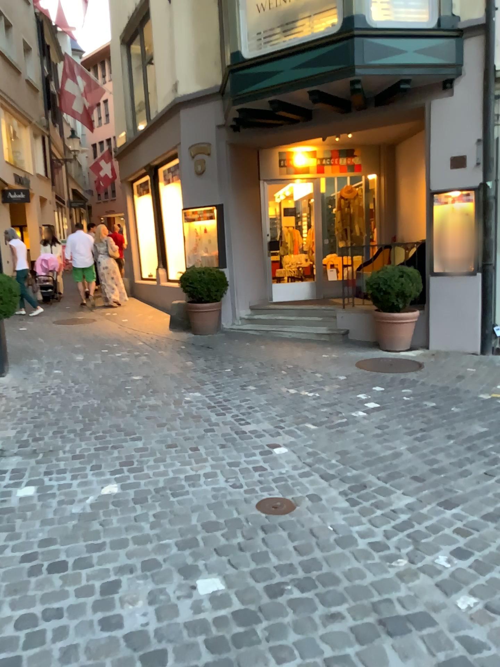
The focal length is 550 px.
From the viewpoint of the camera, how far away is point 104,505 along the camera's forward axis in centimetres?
288

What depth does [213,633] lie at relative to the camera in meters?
1.91

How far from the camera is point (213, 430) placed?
405 cm

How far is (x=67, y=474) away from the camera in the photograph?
3.28 m

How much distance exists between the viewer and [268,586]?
7.11 ft

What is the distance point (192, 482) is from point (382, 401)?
2.06 m

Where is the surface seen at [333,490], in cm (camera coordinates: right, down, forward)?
(46, 90, 303)

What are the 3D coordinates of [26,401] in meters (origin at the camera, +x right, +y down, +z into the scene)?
(-1.96, 0.66, 4.84)

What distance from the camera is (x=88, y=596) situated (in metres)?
2.12

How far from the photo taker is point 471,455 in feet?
11.3

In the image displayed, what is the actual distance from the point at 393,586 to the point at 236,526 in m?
0.80

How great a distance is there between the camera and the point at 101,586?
2189mm

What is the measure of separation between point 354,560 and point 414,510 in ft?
1.89

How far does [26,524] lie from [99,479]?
0.56m

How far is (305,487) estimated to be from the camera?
3.08 meters

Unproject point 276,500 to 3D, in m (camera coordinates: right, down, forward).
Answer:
(0.14, 0.92, 2.92)
